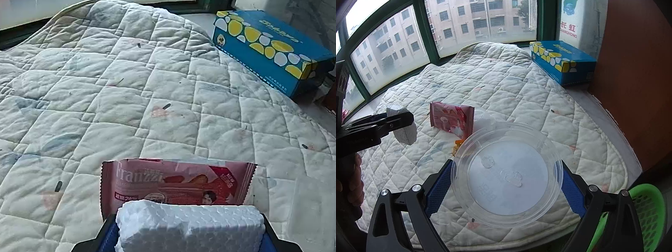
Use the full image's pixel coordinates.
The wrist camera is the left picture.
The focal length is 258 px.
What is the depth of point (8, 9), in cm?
38.3
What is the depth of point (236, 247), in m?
0.100
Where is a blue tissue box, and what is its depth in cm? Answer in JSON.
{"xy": [273, 47], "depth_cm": 40.5}
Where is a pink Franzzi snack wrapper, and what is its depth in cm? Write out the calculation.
Position in the image: (181, 185)
Edges: (102, 189), (252, 175)
Size in pixels = √((252 - 102)² + (189 - 175)²) = 151 px
Real size ≈ 13.4 cm
Depth = focal length · real size / size in pixels = 258 · 13.4 / 151 = 22.9 cm
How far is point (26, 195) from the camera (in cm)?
22.8
